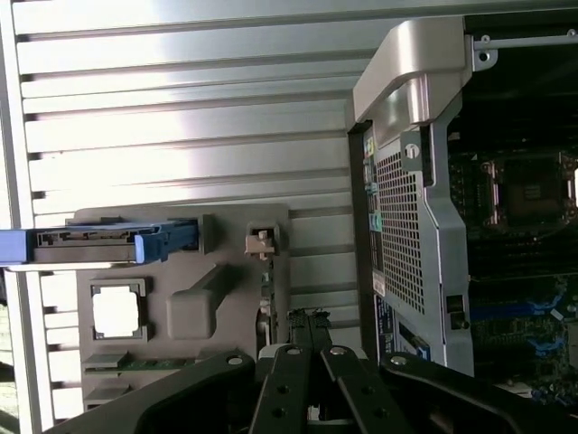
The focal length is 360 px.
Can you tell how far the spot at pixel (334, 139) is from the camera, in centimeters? Approximately 36.8 cm.
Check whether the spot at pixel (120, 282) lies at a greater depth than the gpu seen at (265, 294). Yes.
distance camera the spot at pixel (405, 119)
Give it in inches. Approximately 8.9 in.
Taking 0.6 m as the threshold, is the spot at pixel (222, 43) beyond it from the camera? No.
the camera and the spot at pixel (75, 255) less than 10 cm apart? No.
